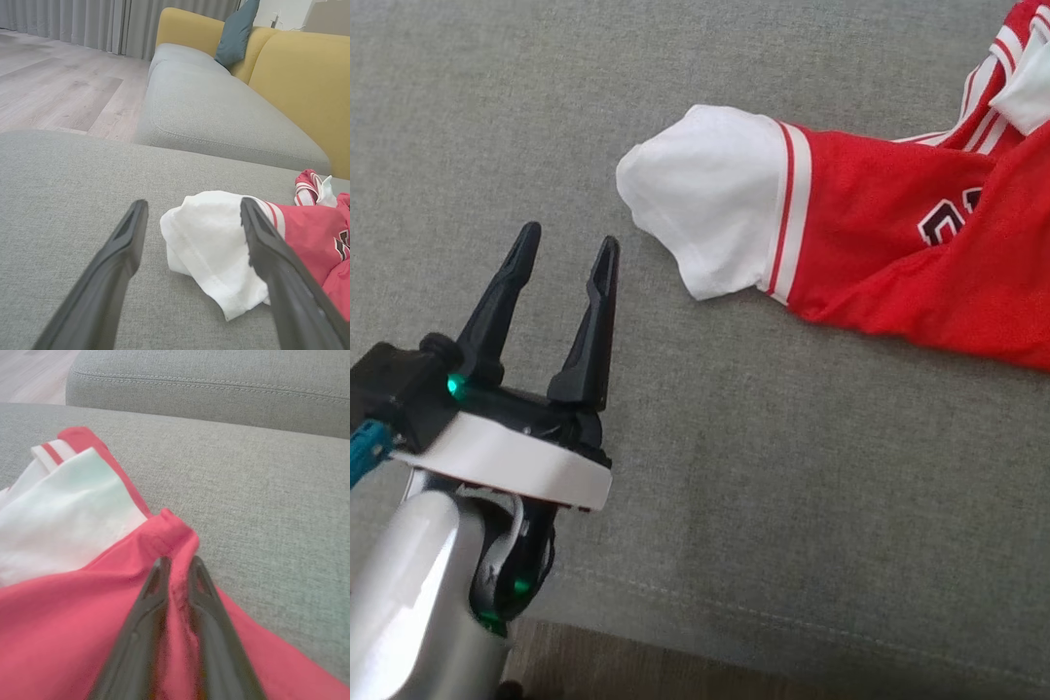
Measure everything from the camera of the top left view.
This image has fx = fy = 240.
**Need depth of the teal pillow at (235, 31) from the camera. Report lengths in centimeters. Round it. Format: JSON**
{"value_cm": 167}

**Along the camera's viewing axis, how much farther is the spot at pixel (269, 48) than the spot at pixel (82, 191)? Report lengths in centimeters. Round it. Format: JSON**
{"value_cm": 105}

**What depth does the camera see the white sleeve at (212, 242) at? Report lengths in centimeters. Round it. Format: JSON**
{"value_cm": 18}

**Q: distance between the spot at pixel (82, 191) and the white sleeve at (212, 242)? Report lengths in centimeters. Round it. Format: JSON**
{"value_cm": 16}

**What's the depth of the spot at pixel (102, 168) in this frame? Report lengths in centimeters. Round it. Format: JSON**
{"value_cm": 32}

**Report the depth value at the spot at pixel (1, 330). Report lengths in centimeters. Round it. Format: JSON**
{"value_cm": 15}

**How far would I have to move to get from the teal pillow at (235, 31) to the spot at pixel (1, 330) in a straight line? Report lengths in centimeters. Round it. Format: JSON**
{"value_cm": 197}

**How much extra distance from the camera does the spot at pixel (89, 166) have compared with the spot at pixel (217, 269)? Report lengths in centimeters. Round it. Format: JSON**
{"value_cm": 14}

